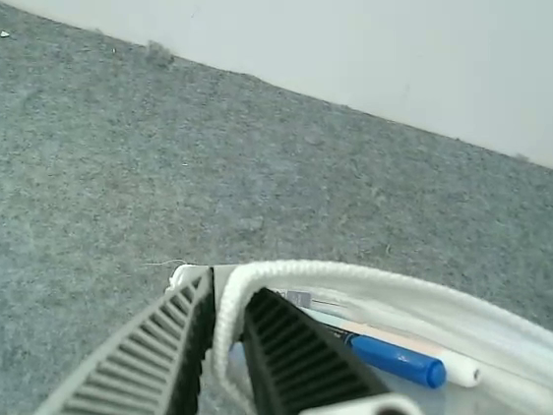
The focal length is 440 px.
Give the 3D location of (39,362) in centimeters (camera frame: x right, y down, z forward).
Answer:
(-13.2, 8.7, 24.4)

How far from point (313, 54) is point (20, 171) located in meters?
0.256

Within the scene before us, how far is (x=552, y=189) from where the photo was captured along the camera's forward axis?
0.396 m

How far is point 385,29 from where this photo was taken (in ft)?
1.221

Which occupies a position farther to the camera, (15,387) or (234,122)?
(234,122)

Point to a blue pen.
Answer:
(397, 360)

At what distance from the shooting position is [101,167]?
0.332 meters

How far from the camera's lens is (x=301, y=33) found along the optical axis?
0.389 metres

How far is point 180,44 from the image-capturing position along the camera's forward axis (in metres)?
0.418

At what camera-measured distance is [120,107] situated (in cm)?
37.2

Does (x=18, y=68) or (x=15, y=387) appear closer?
(x=15, y=387)

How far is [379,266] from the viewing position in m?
0.317

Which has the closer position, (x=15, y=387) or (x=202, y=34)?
(x=15, y=387)

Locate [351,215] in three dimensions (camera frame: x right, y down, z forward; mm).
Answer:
(58, 6, 340)

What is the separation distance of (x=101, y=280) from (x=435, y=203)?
10.15 inches

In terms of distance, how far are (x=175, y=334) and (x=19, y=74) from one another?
0.365 m

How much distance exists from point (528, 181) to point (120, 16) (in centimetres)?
39.9

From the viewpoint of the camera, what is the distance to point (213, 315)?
0.405 feet
